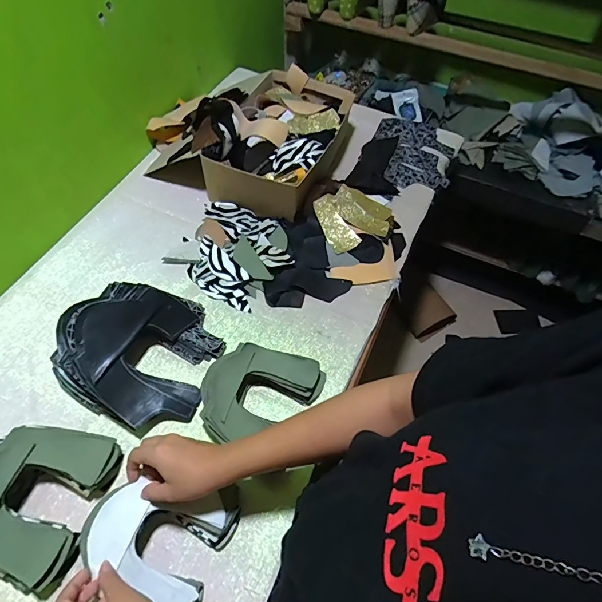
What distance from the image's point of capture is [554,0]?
2.557ft

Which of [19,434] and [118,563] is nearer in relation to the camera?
[118,563]

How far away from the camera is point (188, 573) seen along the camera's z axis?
481 millimetres

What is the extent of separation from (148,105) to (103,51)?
14.8cm

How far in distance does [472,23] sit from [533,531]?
106.8 centimetres

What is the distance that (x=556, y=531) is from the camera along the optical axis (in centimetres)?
15.6

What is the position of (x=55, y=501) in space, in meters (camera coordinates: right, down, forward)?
(-0.321, 0.263, 0.513)

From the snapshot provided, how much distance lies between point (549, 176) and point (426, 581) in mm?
1101

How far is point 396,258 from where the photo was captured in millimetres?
741

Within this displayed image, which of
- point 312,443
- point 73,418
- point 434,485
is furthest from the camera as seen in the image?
point 73,418

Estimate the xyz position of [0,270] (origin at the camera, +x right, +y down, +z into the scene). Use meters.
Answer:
(-0.501, -0.050, 0.651)

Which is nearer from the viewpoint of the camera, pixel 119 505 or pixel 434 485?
pixel 434 485

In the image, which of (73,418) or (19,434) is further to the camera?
(73,418)

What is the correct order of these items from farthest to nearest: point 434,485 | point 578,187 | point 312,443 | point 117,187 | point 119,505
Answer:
point 578,187
point 117,187
point 119,505
point 312,443
point 434,485

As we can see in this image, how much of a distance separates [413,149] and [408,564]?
86.2 cm

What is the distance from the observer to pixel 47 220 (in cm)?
68.8

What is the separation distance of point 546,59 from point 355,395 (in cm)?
87.3

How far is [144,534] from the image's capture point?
49.5 centimetres

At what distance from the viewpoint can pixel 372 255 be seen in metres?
0.728

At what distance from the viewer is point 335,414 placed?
0.404 meters

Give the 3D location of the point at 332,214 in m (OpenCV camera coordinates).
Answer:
(0.060, -0.162, 0.736)

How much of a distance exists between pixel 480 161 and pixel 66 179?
956mm

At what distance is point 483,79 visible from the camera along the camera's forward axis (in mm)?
1108
